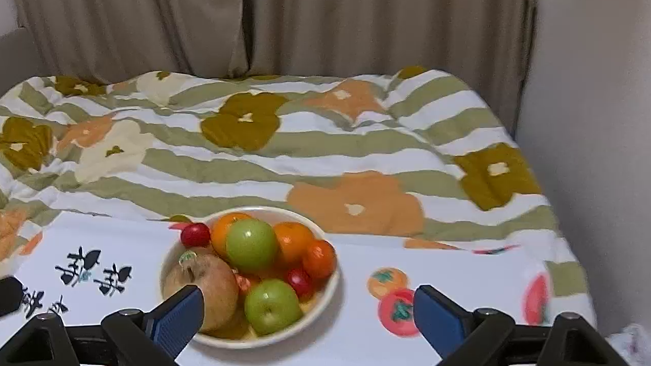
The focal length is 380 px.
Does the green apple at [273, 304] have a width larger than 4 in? nope
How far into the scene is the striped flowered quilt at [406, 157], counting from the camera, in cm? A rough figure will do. Around 86 cm.
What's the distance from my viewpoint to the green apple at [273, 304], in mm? It's about 342 mm away.
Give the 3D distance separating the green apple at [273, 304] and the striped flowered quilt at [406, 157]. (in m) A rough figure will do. Looks like 0.61 m.
